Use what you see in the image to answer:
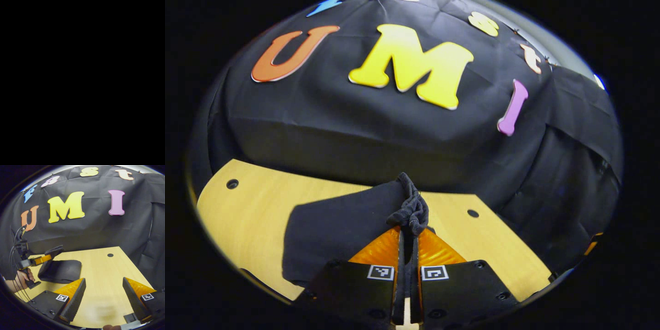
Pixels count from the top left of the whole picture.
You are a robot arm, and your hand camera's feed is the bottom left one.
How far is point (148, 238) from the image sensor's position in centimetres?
61.2

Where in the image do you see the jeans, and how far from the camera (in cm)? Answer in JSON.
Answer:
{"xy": [60, 270], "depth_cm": 46.7}

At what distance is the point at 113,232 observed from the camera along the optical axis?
66.4 centimetres

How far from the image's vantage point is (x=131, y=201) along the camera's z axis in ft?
1.567

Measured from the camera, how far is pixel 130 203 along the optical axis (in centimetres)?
49.0

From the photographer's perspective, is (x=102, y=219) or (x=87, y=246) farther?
(x=87, y=246)

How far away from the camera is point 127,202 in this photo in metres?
0.487

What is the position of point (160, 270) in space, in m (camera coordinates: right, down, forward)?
(0.913, 0.337, 0.462)

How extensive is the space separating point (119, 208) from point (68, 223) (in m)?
0.490

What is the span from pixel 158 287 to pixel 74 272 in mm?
1149

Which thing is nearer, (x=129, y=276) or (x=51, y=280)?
(x=129, y=276)

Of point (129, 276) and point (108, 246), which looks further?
point (108, 246)

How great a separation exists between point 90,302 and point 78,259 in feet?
1.316

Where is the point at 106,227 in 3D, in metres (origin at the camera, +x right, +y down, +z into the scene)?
(0.215, -0.210, 0.639)

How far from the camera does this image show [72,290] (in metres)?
0.099

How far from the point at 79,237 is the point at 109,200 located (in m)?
0.486

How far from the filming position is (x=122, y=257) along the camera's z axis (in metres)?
0.534

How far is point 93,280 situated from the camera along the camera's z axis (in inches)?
15.60
